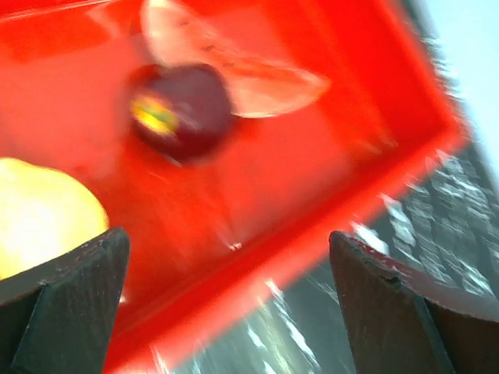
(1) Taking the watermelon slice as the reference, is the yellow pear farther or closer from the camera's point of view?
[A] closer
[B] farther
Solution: A
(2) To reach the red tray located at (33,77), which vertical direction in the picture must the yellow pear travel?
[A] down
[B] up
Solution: B
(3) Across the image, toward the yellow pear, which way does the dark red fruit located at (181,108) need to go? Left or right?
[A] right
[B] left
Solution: B
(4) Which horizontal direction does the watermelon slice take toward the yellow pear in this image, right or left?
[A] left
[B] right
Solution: A
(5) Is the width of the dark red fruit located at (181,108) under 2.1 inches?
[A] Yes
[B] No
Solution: B
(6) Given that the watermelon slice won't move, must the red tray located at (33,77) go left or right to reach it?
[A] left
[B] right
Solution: B
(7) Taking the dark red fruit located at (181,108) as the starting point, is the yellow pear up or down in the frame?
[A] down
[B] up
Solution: A
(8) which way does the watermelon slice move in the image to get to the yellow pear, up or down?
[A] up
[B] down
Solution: B
